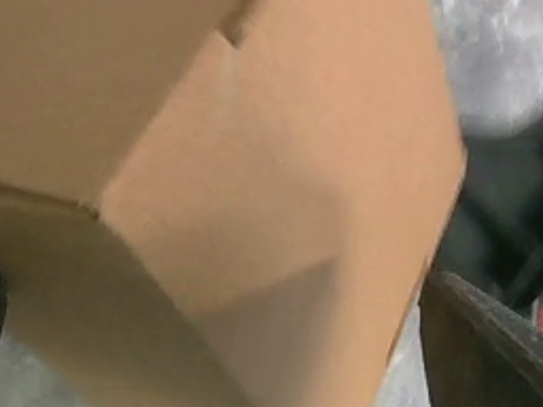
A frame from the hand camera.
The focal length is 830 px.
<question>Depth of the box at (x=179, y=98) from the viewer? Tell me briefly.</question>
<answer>Maybe 0.119 m.</answer>
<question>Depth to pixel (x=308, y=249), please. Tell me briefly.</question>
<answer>Looks like 0.159 m.</answer>
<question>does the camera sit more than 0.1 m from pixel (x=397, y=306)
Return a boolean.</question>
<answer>True</answer>
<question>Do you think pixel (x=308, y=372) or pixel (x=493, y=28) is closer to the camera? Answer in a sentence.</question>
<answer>I'd say pixel (x=308, y=372).</answer>
